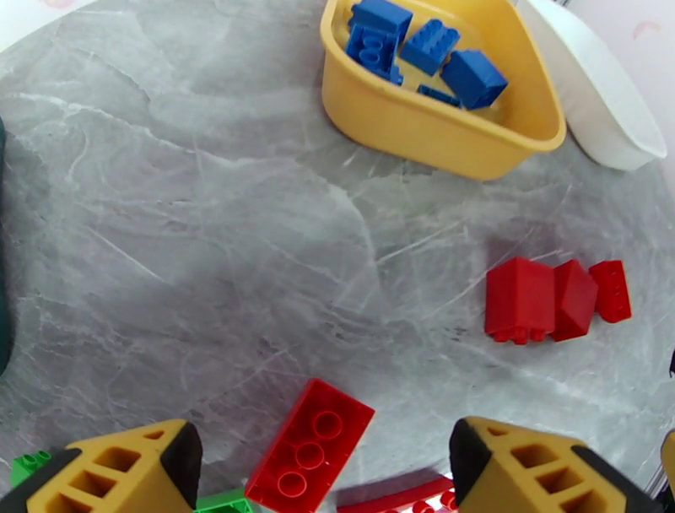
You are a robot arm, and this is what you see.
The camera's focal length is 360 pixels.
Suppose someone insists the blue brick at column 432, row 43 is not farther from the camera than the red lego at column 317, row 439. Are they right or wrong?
wrong
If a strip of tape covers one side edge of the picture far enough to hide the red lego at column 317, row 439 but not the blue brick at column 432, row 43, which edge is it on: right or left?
left
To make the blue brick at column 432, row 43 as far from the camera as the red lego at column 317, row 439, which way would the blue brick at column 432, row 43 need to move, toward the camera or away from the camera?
toward the camera
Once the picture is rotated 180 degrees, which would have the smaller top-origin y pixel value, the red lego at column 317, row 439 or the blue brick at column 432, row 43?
the red lego
